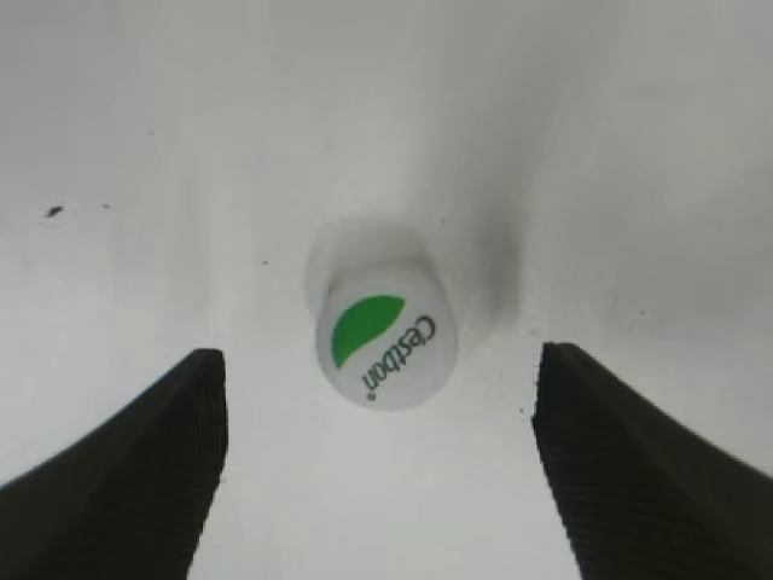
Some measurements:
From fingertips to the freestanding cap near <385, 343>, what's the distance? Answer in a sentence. Right now, the freestanding cap near <385, 343> is 1.0 centimeters from the gripper tips.
